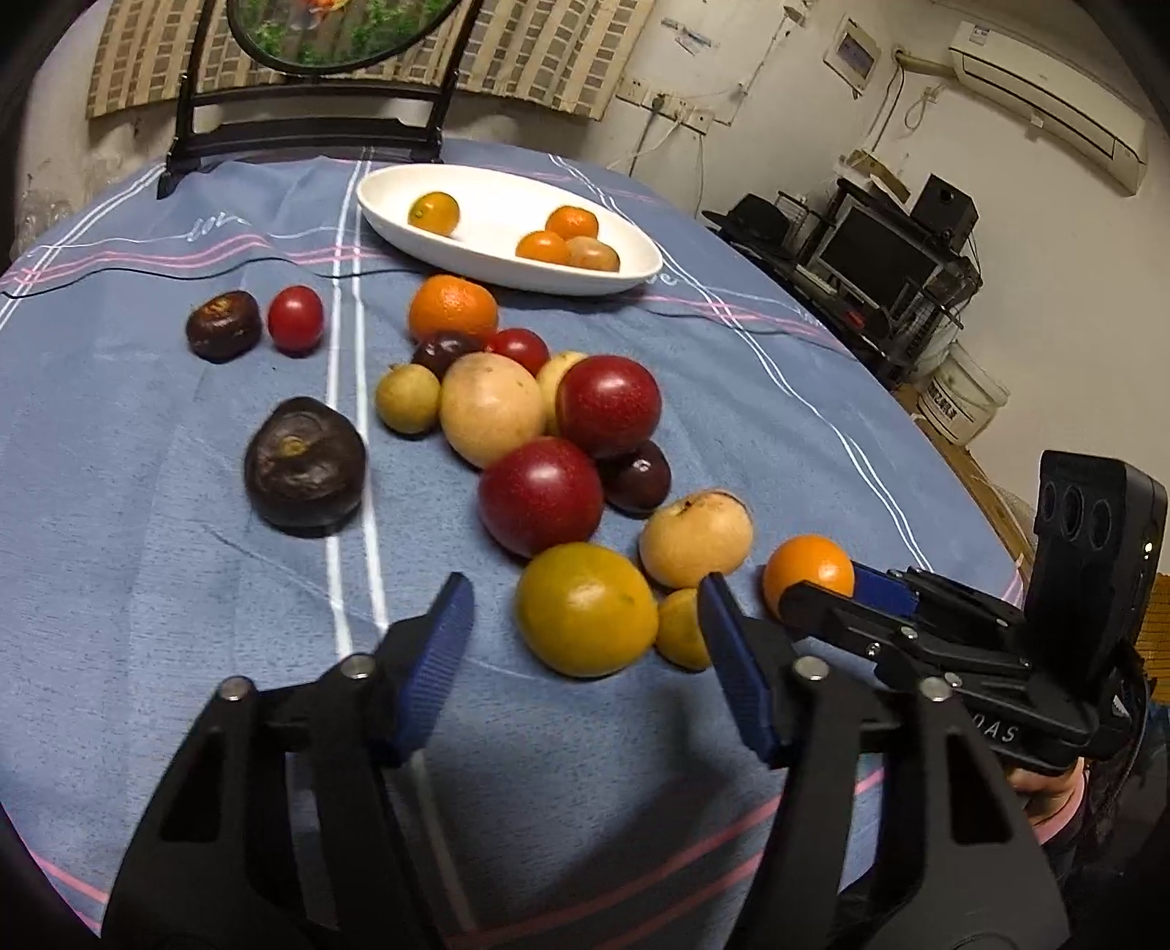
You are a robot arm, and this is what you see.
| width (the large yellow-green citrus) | 3.7 cm |
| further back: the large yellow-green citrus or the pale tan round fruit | the pale tan round fruit |
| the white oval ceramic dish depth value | 22.9 cm |
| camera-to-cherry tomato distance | 16.6 cm |
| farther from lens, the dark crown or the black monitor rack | the black monitor rack |
